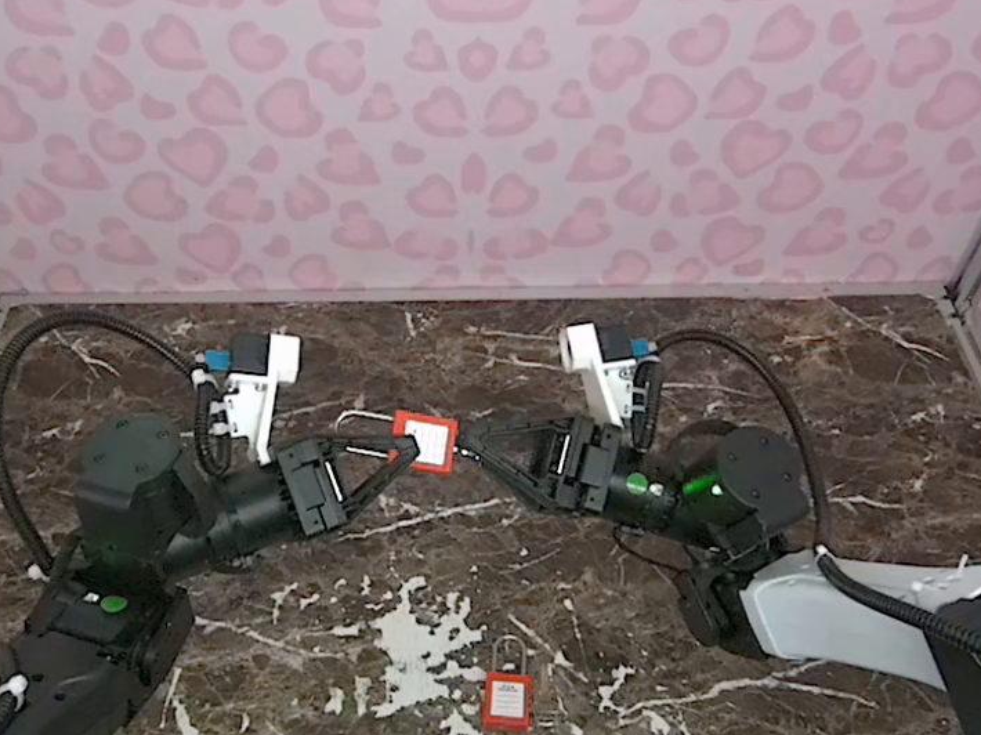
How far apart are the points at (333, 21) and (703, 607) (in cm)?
64.8
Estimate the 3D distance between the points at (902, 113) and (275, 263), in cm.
70.8
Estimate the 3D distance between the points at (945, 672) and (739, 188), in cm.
74.2
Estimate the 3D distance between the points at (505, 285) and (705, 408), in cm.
29.0
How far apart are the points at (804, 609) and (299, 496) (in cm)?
32.7
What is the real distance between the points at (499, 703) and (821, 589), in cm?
34.6
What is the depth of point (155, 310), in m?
1.226
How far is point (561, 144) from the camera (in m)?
1.114
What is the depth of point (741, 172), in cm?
114.1
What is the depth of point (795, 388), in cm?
114.1
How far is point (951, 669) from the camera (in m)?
0.513
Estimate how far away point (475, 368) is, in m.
1.162
